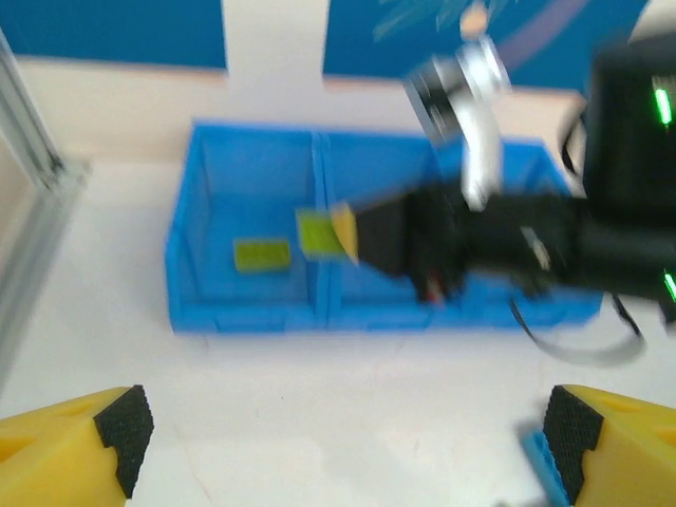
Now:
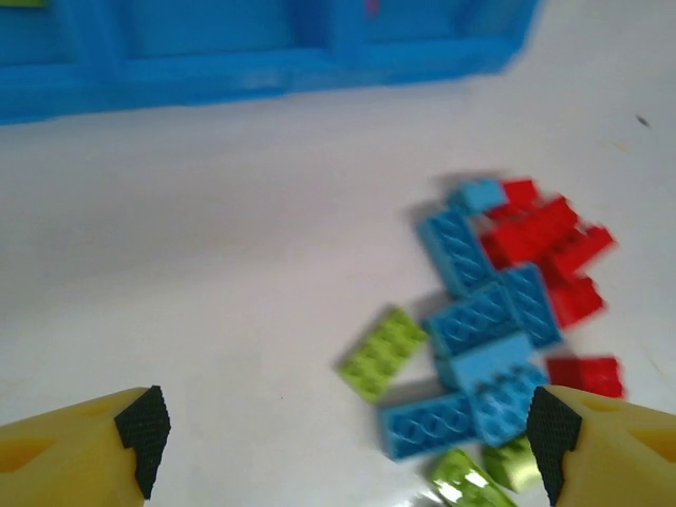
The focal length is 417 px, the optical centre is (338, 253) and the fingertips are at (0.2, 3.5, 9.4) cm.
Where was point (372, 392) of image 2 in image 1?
out of view
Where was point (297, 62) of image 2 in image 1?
[439, 312]
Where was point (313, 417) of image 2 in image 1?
out of view
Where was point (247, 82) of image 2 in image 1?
[404, 321]
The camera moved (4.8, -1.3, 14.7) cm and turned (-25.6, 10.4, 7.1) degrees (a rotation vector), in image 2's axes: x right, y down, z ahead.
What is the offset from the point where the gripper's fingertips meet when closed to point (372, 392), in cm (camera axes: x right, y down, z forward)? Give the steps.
Match in image 1: out of view, so can't triangulate
Depth by eye ≈ 27.8 cm
Right of the camera = (x − centre x) × depth / focal length = (372 − 338) × 27.8 / 417 = 2.3 cm
Down from the camera = (y − centre y) × depth / focal length = (392 − 253) × 27.8 / 417 = 9.3 cm
From the fingertips = (right, down, depth) − fingertips = (2.3, 9.3, 27.8) − (0.2, 3.5, 9.4) = (2.1, 5.8, 18.4) cm
Between the fingers? no
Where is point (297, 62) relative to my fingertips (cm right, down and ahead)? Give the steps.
Match in image 1: (439, 312)
Lens distortion: small
With the camera's turn undone = (439, 312) rotated by (25.6, -10.4, -7.1) degrees = (358, 113)
Disparity in x = 358 − 297 = 61 px
Pixels from centre = 358 − 338 = 20 px
Depth = (focal length × move right − pixels from centre × move ahead) / disparity = (417 × 4.8 − 20 × 14.7) / 61 = (2001.6 − 294) / 61 = 1707.6 / 61 = 28.0 cm
Right of the camera = (x − centre x) × depth / focal length = (297 − 338) × 28.0 / 417 = -2.8 cm
Down from the camera = (y − centre y) × depth / focal length = (62 − 253) × 28.0 / 417 = -12.8 cm
From the fingertips = (right, down, depth) − fingertips = (-2.8, -12.8, 28.0) − (0.2, 3.5, 9.4) = (-3.0, -16.3, 18.6) cm
Between the fingers? no
